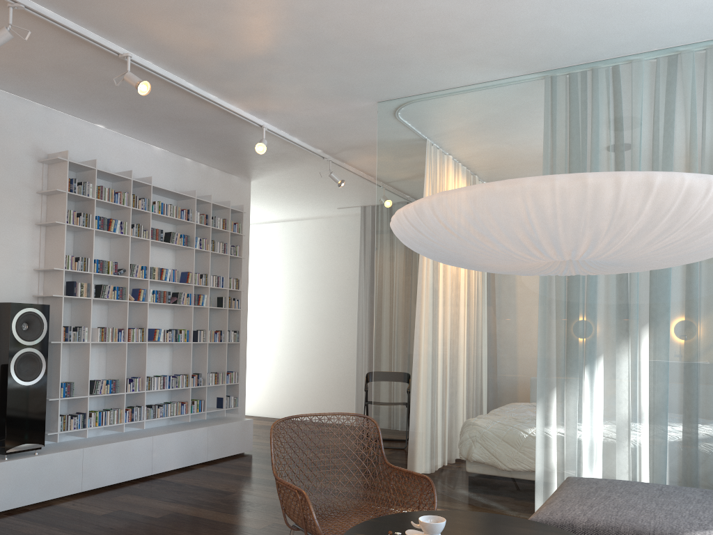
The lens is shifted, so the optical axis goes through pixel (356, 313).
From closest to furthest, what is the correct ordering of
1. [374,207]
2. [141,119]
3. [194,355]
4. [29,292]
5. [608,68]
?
[608,68], [29,292], [141,119], [194,355], [374,207]

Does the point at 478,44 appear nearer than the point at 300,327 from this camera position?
Yes

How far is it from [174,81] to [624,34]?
8.75 feet

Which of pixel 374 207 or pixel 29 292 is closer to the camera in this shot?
pixel 29 292

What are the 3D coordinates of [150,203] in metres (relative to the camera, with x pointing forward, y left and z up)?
(5.08, 1.70, 0.91)

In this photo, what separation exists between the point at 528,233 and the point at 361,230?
18.8ft

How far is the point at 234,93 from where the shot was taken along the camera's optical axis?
13.8 ft

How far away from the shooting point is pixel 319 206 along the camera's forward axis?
25.5ft

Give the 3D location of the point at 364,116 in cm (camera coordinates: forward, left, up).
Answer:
(458, -6, 147)

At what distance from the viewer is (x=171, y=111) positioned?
4554 millimetres

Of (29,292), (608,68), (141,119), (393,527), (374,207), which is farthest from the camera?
(374,207)

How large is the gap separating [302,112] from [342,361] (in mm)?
4182

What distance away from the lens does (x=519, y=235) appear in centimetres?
206

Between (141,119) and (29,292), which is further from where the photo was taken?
(141,119)

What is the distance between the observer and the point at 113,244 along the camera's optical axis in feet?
16.3

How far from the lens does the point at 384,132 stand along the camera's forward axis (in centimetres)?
426

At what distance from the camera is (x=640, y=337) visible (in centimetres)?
343

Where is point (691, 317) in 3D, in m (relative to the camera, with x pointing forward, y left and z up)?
(3.32, -1.81, -0.02)

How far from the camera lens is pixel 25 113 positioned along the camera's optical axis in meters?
4.36

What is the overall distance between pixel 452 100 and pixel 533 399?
6.51 ft

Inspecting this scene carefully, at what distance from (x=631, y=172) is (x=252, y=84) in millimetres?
2892

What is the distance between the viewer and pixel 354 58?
11.9ft

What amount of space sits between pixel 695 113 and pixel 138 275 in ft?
13.2
